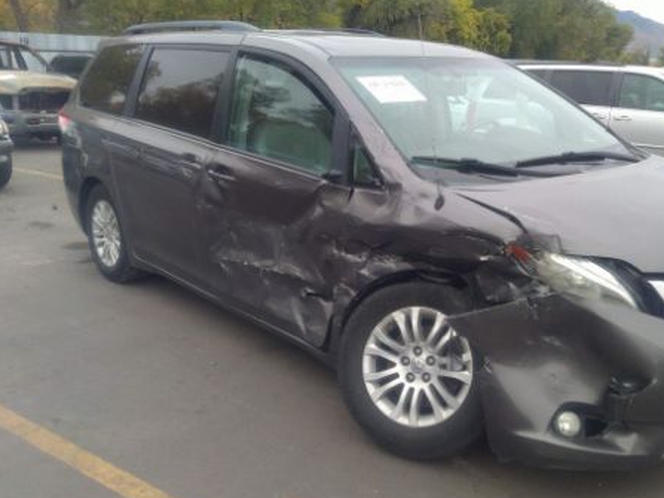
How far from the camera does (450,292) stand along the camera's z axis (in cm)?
326

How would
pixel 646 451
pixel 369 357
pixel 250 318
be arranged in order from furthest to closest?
1. pixel 250 318
2. pixel 369 357
3. pixel 646 451

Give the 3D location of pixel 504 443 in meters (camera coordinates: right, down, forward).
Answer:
(0.67, 0.76, 3.06)

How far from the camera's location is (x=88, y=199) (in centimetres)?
615

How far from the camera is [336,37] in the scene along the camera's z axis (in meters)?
4.61

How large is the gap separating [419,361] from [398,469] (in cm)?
48

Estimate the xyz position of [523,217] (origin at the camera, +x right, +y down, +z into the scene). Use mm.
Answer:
(770, -125, 3151)

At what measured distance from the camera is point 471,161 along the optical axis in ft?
12.2

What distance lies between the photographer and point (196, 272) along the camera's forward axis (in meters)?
4.83

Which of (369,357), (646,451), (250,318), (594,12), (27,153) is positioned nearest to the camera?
(646,451)

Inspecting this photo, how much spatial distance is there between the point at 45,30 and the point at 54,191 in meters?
29.3

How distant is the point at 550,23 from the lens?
49.1m

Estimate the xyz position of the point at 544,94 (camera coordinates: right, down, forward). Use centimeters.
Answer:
(127, -92, 468)

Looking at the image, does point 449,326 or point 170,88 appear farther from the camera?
point 170,88

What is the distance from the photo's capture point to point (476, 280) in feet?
10.4

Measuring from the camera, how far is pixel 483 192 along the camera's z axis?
3384mm

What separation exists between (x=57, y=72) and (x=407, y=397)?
13.8m

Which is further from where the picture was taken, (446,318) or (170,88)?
(170,88)

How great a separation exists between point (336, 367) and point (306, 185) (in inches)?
35.8

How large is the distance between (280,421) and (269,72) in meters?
1.87

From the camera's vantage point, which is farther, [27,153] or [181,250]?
[27,153]

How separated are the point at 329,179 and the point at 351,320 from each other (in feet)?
2.27

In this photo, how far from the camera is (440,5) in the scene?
4123cm
